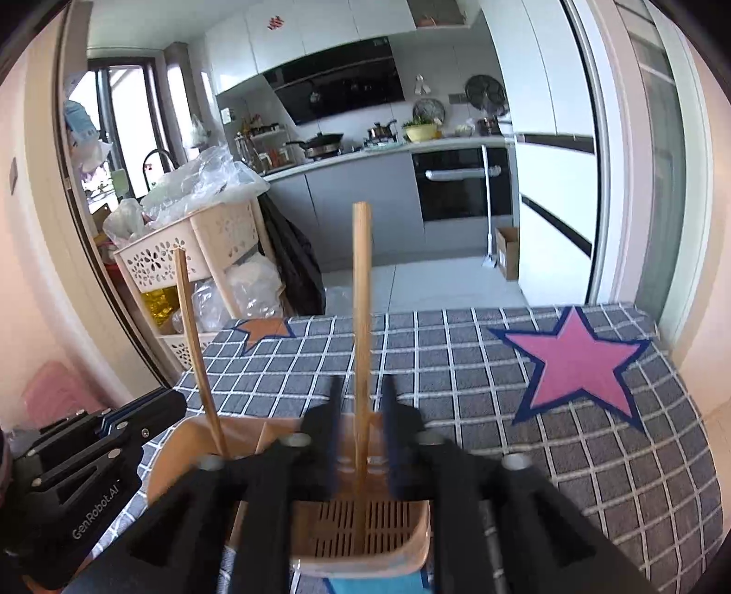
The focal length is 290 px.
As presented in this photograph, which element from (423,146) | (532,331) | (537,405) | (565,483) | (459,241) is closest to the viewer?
(565,483)

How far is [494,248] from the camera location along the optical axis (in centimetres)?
167.5

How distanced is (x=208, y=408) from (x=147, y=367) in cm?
88.6

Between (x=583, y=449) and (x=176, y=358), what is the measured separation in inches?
38.61

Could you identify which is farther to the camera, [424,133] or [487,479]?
[424,133]

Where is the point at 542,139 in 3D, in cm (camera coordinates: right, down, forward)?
(60.9, -55.1, 73.3)

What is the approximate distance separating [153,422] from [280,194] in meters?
1.910

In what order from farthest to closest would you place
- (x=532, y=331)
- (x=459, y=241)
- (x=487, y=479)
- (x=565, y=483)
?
(x=459, y=241) → (x=532, y=331) → (x=565, y=483) → (x=487, y=479)

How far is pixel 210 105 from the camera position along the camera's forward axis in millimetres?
1580

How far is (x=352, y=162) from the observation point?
5.302 ft

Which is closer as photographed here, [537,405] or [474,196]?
[537,405]

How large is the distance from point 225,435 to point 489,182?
178.3 cm

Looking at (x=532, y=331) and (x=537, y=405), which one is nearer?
(x=537, y=405)

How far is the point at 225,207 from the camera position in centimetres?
55.9

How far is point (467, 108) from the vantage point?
1722 mm

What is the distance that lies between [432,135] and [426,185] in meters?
0.376

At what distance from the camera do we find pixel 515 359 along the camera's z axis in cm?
30.5

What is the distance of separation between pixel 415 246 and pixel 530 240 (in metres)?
0.850

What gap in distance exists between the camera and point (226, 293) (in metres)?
0.572

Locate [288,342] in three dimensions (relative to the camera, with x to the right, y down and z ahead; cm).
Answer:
(-12.2, 7.2, 43.8)

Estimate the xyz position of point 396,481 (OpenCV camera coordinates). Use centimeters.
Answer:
(0.8, 4.9, 6.4)

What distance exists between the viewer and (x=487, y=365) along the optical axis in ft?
1.016

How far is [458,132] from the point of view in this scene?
1.681m
